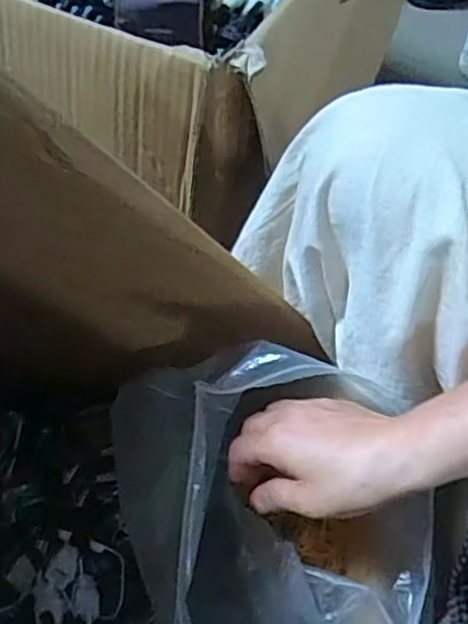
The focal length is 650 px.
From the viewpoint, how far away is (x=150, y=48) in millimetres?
464

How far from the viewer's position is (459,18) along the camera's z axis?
115.2 cm

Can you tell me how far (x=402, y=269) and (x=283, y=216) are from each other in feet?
0.52

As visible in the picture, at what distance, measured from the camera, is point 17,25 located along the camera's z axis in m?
0.49

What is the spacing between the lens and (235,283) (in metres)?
0.45

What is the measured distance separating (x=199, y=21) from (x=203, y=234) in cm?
29.4

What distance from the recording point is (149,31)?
59.4 cm

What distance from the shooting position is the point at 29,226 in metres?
0.40

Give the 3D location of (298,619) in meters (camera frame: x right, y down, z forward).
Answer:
(0.045, 0.218, 0.449)

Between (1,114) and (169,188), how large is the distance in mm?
240

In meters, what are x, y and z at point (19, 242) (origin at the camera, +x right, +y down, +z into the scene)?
(-0.136, -0.043, 0.418)

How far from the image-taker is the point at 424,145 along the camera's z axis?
36.6 centimetres

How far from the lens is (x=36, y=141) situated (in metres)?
0.34

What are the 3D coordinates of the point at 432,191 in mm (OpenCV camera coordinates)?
(108, -64, 358)

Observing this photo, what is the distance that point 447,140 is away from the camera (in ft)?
1.21
